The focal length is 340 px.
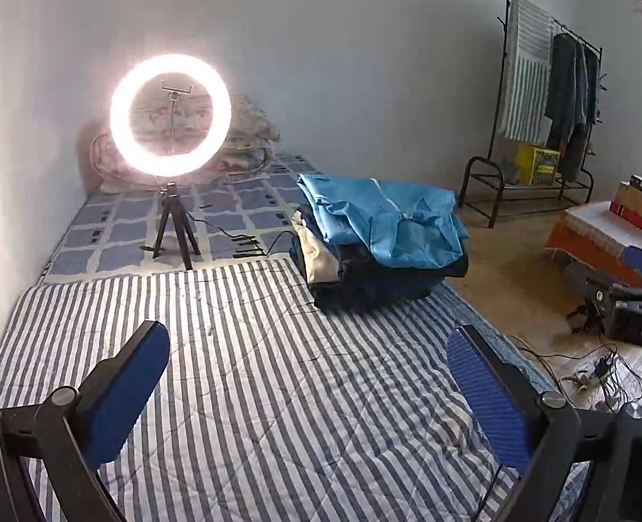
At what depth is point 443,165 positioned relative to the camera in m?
2.139

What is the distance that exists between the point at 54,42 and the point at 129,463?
1211 millimetres

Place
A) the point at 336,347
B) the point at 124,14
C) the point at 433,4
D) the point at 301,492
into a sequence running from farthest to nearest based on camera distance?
the point at 433,4 > the point at 124,14 > the point at 336,347 > the point at 301,492

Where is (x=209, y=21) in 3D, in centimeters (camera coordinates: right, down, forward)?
(-52.1, -112.1, 124.1)

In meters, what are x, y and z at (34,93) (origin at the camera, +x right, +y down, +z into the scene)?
(-0.838, -0.464, 0.625)

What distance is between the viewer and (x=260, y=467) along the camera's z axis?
0.417 meters

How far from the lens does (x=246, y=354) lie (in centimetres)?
59.6

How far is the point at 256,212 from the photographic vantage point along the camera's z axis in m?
1.144

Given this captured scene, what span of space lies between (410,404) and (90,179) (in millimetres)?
1460

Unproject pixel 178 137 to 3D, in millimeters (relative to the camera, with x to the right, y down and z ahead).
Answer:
(-566, -484, 1191)

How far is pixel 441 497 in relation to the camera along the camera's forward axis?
379mm

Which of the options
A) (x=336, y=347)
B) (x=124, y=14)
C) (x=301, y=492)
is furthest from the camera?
(x=124, y=14)

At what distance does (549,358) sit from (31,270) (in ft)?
5.611

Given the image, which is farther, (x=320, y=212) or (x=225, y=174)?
(x=225, y=174)

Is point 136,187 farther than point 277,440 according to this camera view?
Yes

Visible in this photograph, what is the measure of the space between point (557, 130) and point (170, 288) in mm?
2769

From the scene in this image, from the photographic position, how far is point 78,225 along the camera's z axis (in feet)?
3.136

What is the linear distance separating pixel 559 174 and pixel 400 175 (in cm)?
168.1

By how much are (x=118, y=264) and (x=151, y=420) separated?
1.668ft

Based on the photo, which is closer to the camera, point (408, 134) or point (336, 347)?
point (336, 347)

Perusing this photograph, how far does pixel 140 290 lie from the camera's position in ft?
2.288

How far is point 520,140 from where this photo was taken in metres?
2.066

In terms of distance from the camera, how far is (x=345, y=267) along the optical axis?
2.149 ft
